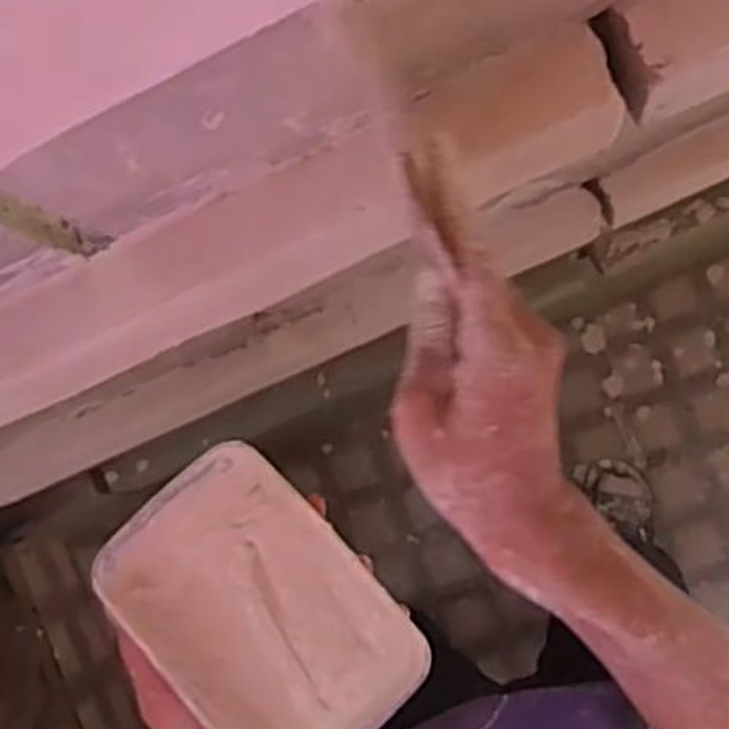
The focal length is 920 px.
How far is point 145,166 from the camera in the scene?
429 mm

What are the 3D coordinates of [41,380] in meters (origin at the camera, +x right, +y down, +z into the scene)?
(-0.176, 0.009, 0.519)

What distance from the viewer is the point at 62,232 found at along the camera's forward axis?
492mm

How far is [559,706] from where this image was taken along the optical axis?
581 millimetres

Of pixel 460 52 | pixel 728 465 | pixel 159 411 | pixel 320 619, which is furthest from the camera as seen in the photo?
pixel 728 465

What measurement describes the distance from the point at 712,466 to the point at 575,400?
24.5cm

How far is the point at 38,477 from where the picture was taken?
819 millimetres

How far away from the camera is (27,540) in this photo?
105.6 centimetres

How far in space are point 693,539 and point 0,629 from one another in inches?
40.46

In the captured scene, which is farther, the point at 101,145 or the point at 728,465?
the point at 728,465

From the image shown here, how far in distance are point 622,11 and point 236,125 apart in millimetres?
202

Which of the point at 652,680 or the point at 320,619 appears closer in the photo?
the point at 652,680

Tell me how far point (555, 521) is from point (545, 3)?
0.243m

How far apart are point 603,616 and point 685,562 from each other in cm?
116.5

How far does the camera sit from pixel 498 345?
34.6 cm

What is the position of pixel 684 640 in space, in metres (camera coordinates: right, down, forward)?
(0.138, 0.119, 0.388)

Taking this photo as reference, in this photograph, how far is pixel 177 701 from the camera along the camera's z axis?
1.612ft

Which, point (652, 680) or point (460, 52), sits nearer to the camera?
point (652, 680)

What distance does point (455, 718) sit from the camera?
1.968 feet

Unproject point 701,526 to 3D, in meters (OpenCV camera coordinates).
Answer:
(0.545, 0.262, 1.456)

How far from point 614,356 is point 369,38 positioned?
119.0cm

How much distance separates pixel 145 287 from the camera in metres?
0.506

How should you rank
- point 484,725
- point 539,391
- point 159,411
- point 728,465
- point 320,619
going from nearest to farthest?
point 539,391
point 320,619
point 484,725
point 159,411
point 728,465
